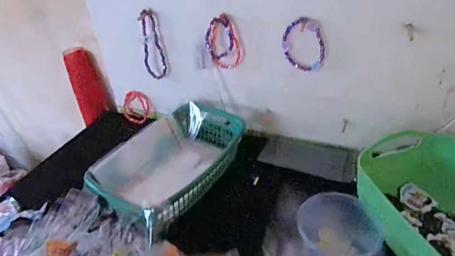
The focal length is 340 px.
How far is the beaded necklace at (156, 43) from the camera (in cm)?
60.5
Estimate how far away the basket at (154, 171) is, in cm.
54.6
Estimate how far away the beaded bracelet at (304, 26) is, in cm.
51.2
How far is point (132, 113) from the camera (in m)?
0.696
